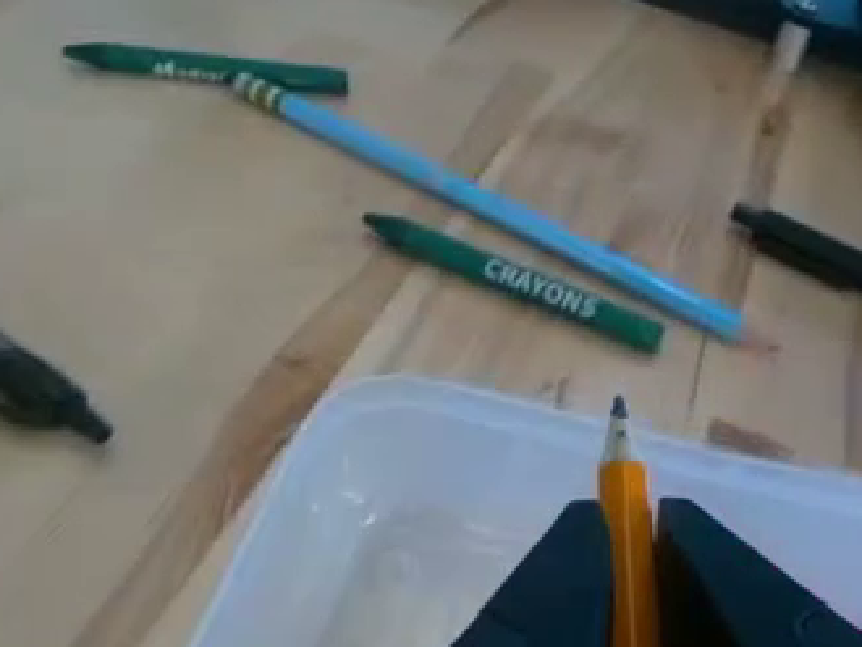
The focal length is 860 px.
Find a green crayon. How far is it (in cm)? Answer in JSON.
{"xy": [483, 268], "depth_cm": 22.7}
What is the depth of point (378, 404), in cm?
15.4
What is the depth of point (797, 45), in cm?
33.3
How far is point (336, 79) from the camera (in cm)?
27.5
